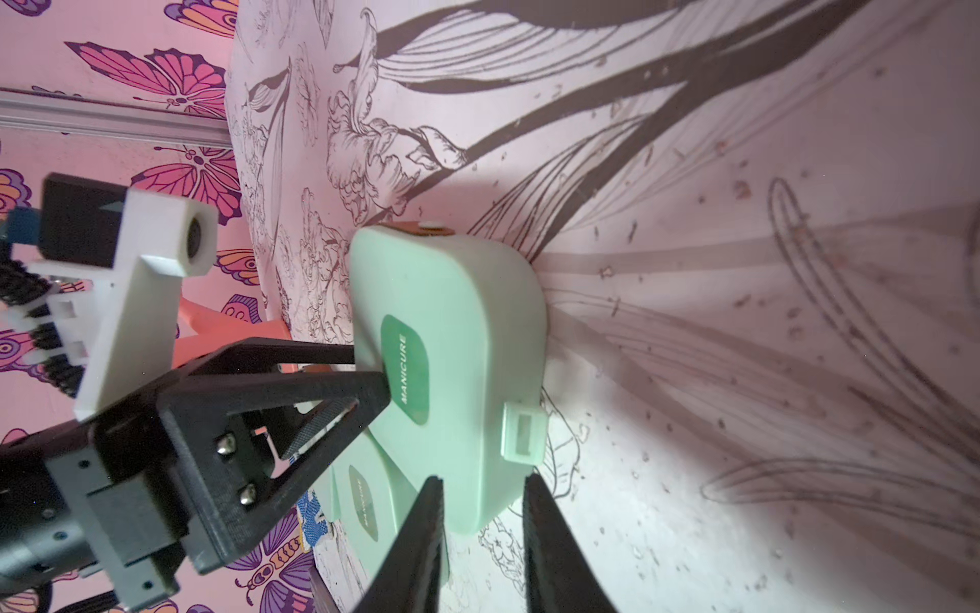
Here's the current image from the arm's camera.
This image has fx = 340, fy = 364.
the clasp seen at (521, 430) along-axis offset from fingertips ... 2.1 centimetres
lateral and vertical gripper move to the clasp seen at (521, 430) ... right: 1.2 centimetres; up: 0.1 centimetres
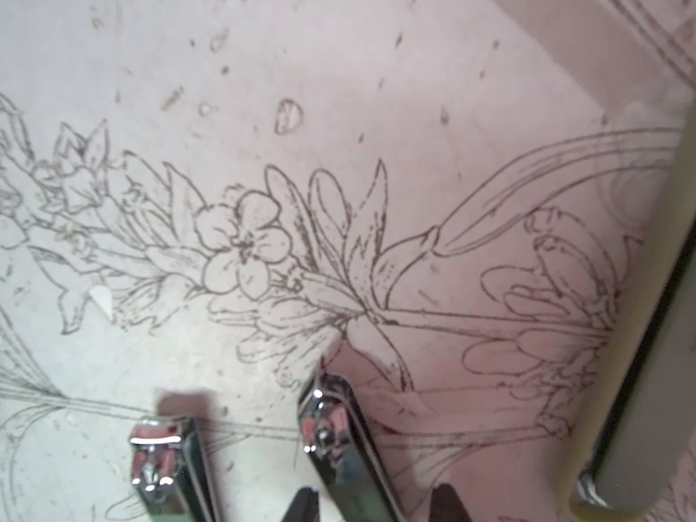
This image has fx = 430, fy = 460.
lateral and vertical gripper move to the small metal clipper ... left: 0.6 centimetres; up: 1.3 centimetres
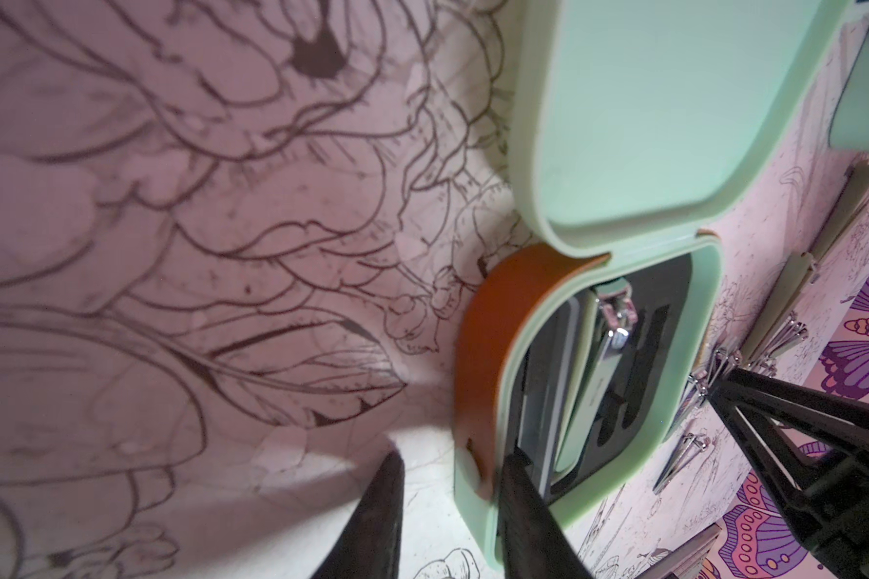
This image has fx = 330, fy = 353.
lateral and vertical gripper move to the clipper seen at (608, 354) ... right: 4.9 centimetres; up: 2.5 centimetres
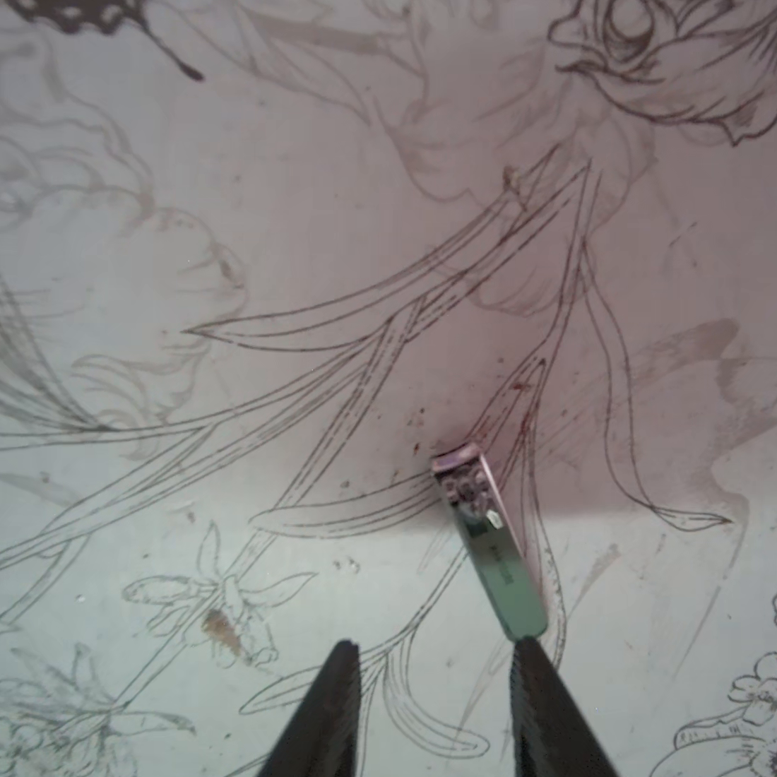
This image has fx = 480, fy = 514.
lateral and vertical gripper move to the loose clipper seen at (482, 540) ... right: 1.1 centimetres; up: 0.5 centimetres
